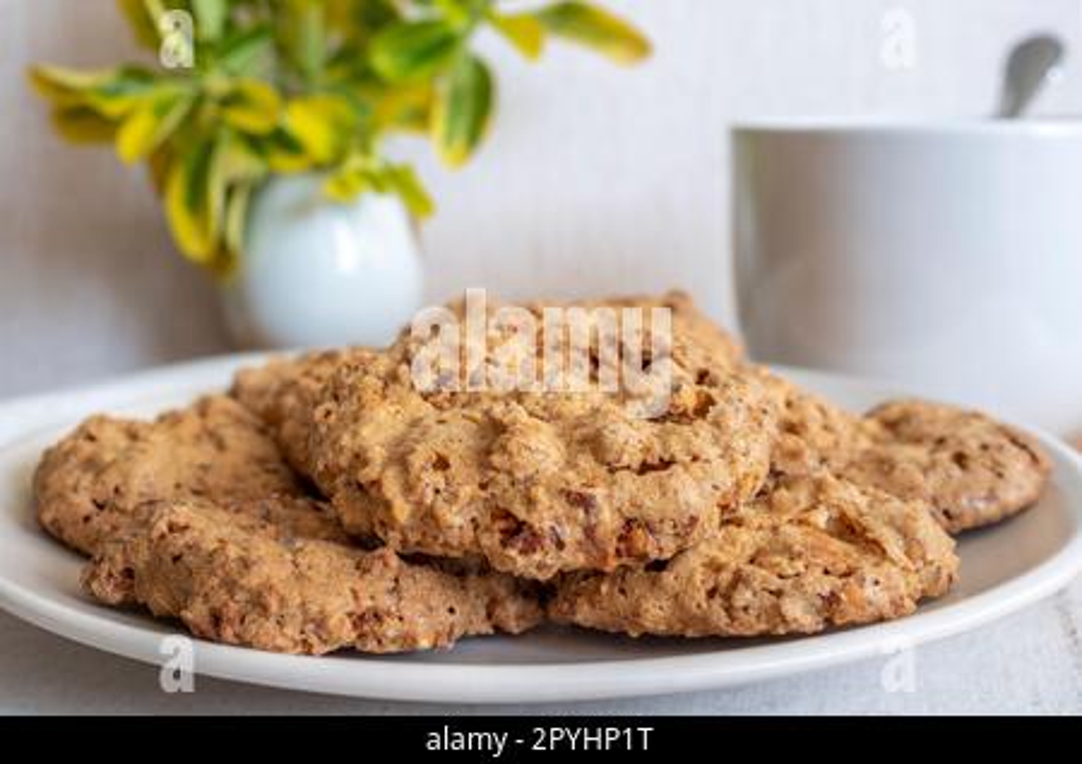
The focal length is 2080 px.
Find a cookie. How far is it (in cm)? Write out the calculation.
Position in the image: (294, 587)
Endpoints: (97, 553), (539, 621)
Size in the image = √((539 − 97)² + (621 − 553)²) = 447 px
Physical size ≈ 6.9 cm
Distance = focal length × physical size ÷ size in the image = 2080 × 6.9 ÷ 447 = 32.1 cm
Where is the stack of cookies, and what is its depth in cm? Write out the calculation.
Position in the image: (525, 503)
Endpoints: (42, 510), (1037, 496)
Size in the image = √((1037 − 42)² + (510 − 496)²) = 995 px
Physical size ≈ 15.8 cm
Distance = focal length × physical size ÷ size in the image = 2080 × 15.8 ÷ 995 = 33.0 cm
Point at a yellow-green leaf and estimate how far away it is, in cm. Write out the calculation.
Position in the image: (193, 203)
Endpoints: (191, 147), (195, 260)
Size in the image = √((195 − 191)² + (260 − 147)²) = 113 px
Physical size ≈ 3.0 cm
Distance = focal length × physical size ÷ size in the image = 2080 × 3.0 ÷ 113 = 55.2 cm
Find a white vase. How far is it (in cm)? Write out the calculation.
Position in the image: (323, 270)
Endpoints: (222, 289), (419, 253)
Size in the image = √((419 − 222)² + (289 − 253)²) = 200 px
Physical size ≈ 5.5 cm
Distance = focal length × physical size ÷ size in the image = 2080 × 5.5 ÷ 200 = 57.2 cm
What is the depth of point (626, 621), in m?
0.320
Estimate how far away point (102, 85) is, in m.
0.551
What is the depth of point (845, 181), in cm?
47.9
